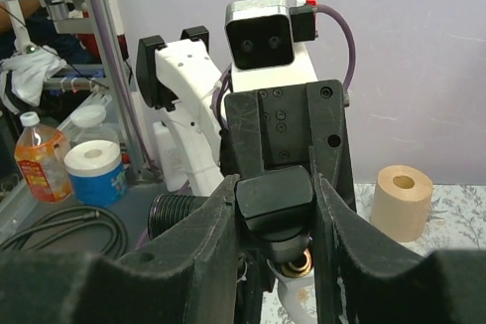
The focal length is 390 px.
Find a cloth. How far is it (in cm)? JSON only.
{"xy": [20, 75], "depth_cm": 123.3}
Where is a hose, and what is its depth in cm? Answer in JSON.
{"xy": [84, 217], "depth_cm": 79.8}
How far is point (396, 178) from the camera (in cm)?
74.9
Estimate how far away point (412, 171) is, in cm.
75.9
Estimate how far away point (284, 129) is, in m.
0.255
